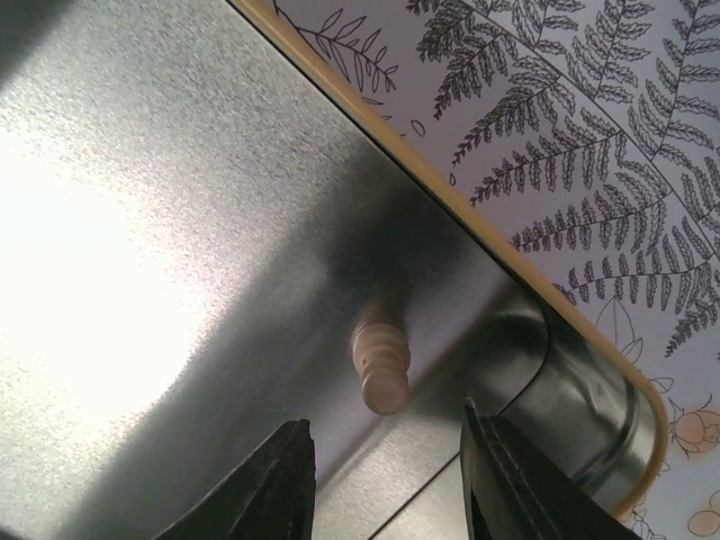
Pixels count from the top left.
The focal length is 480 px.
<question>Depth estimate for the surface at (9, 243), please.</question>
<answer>12.6 centimeters or so.</answer>
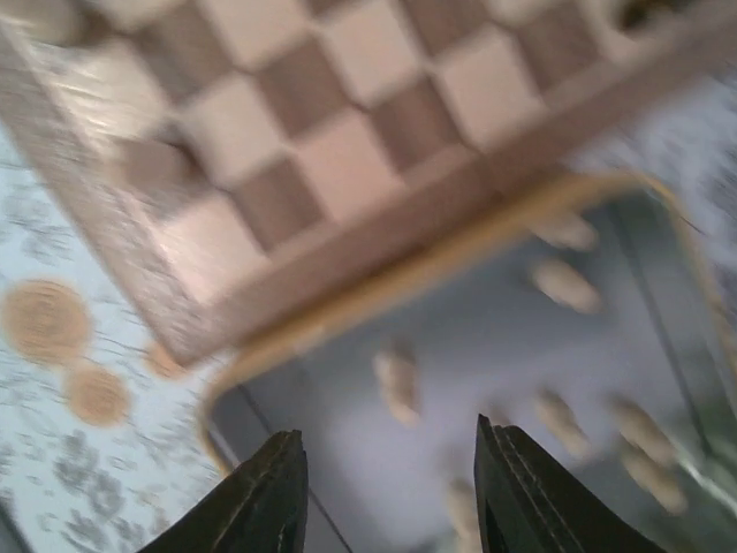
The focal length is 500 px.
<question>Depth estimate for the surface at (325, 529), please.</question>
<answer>24.3 centimeters or so.</answer>
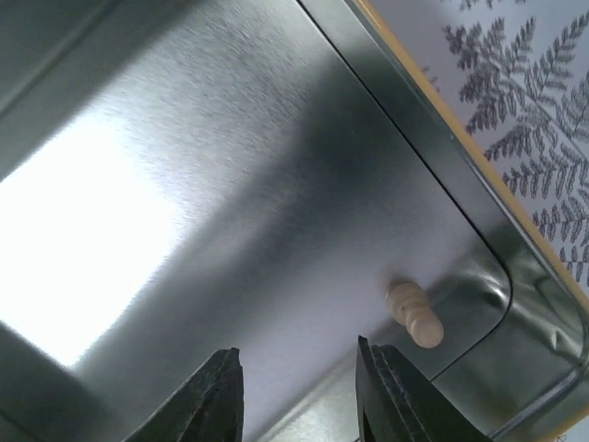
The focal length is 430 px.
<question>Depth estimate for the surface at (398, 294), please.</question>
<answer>16.4 centimeters or so.</answer>
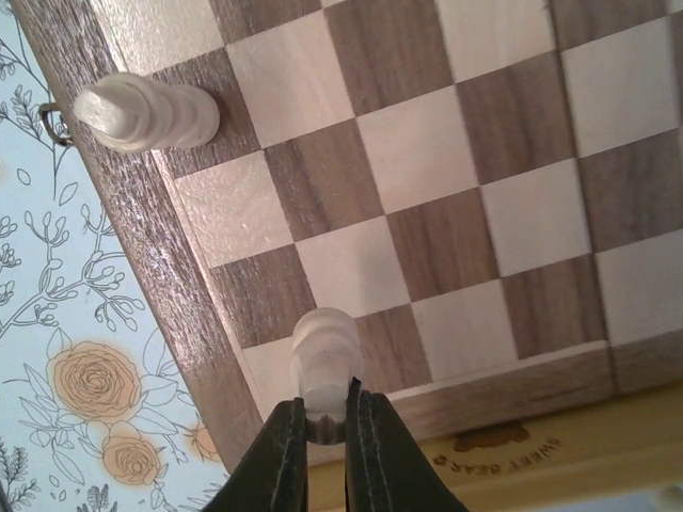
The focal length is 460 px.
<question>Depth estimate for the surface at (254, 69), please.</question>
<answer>13.2 centimeters or so.</answer>
